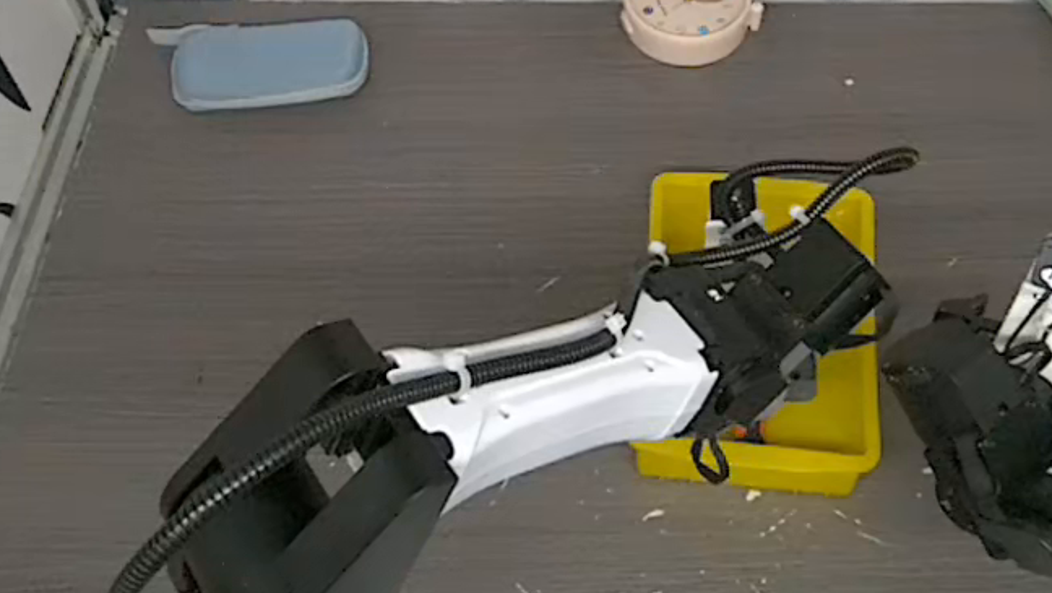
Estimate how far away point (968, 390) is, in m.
0.68
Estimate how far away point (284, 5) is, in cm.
126.8
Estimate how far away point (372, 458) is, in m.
0.48
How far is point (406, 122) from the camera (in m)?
1.15
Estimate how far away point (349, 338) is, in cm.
52.1
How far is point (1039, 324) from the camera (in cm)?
74.9
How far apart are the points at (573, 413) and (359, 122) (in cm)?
63.5
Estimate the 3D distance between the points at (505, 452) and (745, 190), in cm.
31.1
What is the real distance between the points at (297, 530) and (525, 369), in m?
0.12
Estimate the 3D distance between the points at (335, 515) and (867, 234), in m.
0.59
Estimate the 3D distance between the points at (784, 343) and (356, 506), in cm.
29.1
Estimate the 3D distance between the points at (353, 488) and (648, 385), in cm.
16.7
